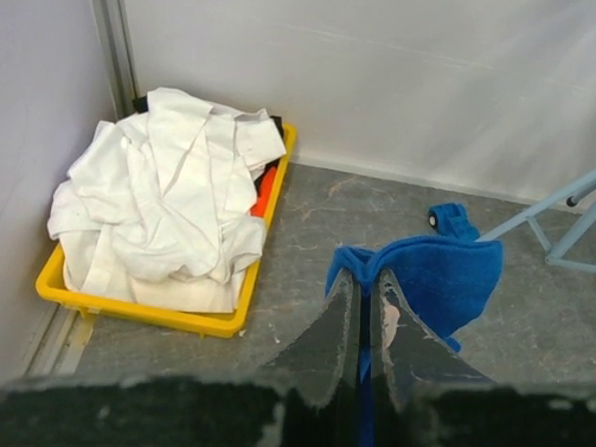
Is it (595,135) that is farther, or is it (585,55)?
(595,135)

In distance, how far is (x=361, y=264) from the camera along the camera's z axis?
0.14m

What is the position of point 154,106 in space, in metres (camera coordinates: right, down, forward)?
(-0.199, -0.166, 0.759)

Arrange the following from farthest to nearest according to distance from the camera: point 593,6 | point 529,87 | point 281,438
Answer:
point 529,87 → point 593,6 → point 281,438

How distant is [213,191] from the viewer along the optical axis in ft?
2.45

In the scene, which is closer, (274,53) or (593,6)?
(593,6)

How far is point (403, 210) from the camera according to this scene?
33.52 inches

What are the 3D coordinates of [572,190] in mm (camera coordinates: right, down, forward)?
(360, -43, 627)

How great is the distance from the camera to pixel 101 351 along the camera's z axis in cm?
67.5

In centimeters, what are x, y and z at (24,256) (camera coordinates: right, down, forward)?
(-32.5, 4.0, 67.0)

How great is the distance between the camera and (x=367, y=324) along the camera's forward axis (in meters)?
0.10

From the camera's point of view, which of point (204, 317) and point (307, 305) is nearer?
point (204, 317)

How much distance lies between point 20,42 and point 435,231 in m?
0.61

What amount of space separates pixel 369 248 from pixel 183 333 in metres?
0.30

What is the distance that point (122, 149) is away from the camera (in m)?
0.72

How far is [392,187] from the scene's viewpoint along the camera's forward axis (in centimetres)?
87.8

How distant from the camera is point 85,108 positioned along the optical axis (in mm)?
749

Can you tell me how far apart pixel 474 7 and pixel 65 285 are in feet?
2.09

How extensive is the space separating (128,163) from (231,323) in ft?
0.85

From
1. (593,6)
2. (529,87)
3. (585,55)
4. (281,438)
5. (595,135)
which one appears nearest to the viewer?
(281,438)

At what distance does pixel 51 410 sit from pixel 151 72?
0.85m

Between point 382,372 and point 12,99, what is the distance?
61.9cm

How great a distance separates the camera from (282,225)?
0.81 metres
